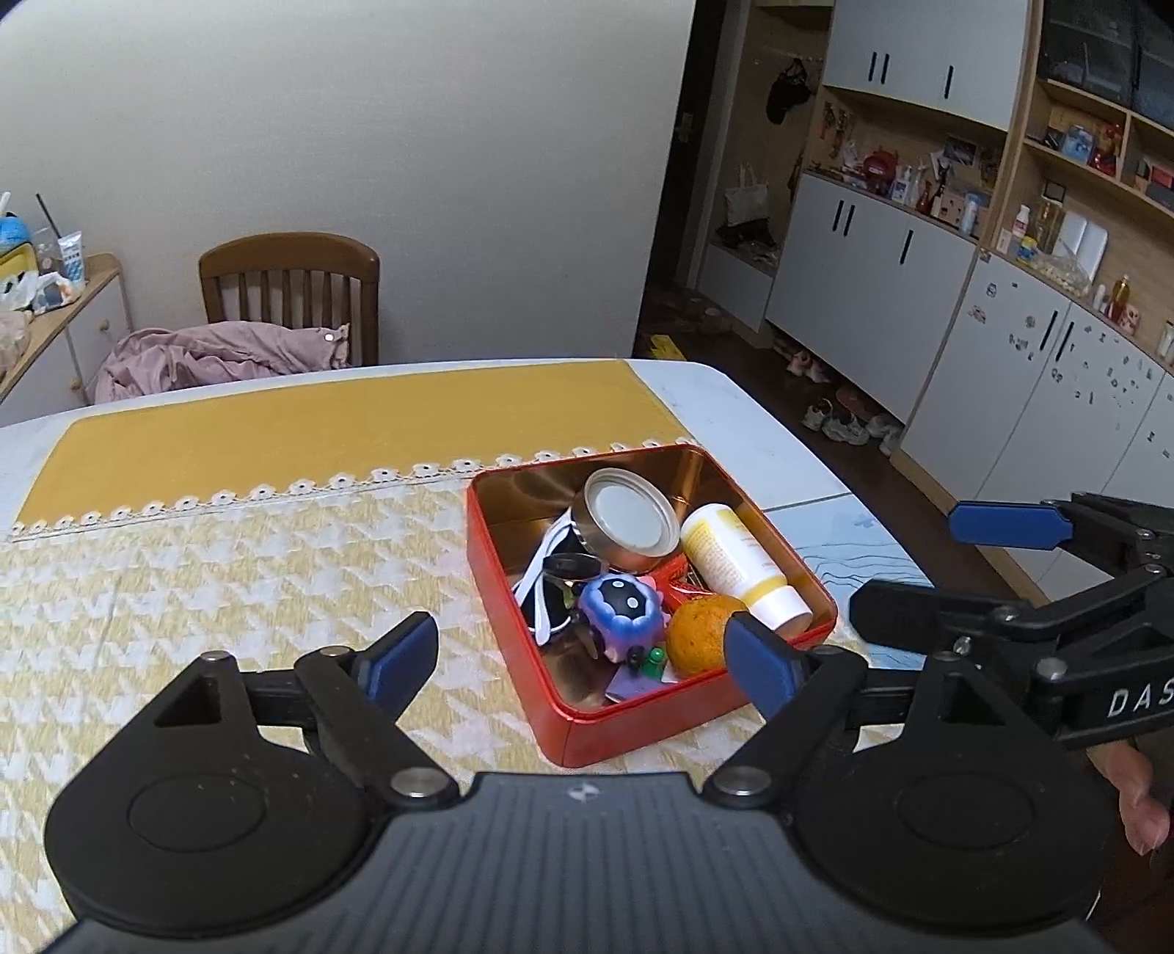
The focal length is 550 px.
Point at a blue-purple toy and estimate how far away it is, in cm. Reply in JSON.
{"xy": [621, 607], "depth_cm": 29.2}
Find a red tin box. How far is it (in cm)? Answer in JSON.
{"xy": [580, 730], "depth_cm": 23.8}
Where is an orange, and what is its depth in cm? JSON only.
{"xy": [695, 634], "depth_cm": 28.3}
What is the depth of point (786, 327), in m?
2.45
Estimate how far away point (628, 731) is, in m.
0.26
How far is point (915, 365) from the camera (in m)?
1.81
